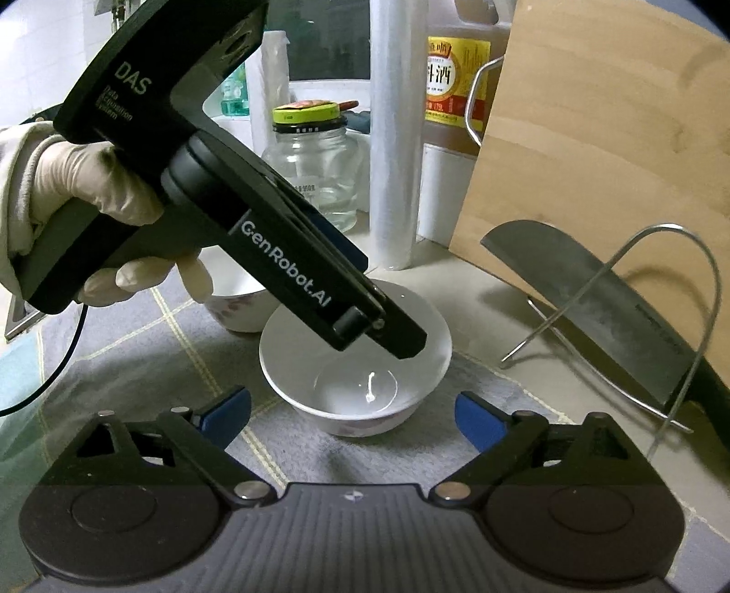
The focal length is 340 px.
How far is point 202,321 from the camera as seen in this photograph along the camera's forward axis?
0.909 ft

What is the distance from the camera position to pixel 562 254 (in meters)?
0.184

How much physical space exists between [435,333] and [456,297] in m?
0.119

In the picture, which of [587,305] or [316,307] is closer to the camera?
[316,307]

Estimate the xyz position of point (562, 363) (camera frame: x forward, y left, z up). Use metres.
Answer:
(0.237, -0.170, -0.042)

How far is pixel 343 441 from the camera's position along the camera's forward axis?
0.196 m

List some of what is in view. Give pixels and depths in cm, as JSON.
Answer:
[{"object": "grey mat", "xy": [137, 347], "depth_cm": 25.3}]

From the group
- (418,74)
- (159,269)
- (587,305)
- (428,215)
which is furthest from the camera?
(428,215)

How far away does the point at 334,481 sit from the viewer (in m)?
0.176

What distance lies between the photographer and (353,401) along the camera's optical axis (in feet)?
0.717

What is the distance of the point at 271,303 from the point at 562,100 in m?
0.249

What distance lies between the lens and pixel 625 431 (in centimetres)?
18.2

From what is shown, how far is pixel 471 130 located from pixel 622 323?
0.175 meters

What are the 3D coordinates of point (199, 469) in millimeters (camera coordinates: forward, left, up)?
(59, 32, -33)

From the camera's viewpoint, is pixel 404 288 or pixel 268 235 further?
pixel 404 288

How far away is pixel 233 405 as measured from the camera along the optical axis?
120 mm

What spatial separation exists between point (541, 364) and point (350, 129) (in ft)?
1.081

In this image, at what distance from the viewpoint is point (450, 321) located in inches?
10.89
